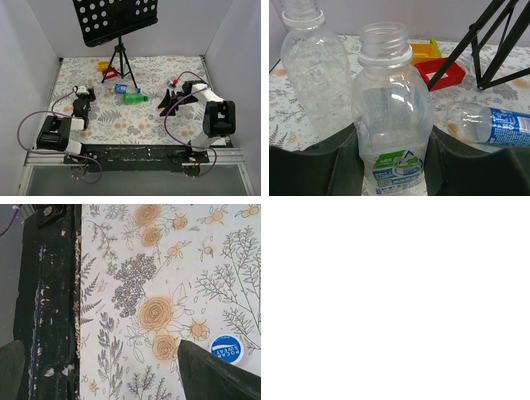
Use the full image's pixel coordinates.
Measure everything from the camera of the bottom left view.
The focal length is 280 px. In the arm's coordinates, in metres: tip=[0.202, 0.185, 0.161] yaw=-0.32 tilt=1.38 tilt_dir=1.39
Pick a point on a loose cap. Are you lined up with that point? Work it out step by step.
Loose cap: pixel (226, 350)
Where the gripper would land if it went straight down: (194, 393)
Offset right in the picture ~ 0.037 m
Offset up in the picture ~ 0.030 m
Picture right, in the arm's axes = (cos(yaw), sin(yaw)) = (cos(-0.32), sin(-0.32)) = (0.949, -0.315)
Picture up, in the arm's axes = (-sin(yaw), cos(yaw)) = (0.315, 0.949)
Move = offset right * picture right + offset up * picture up = 0.037 * (0.949, -0.315) + 0.030 * (0.315, 0.949) = (0.045, 0.017) m
New position = tip + move = (0.202, 0.185) + (0.045, 0.017) = (0.247, 0.202) m
Distance to move = sqrt(0.045**2 + 0.017**2) = 0.048 m
Lined up (within 0.02 m)? 0.048 >= 0.02, so no
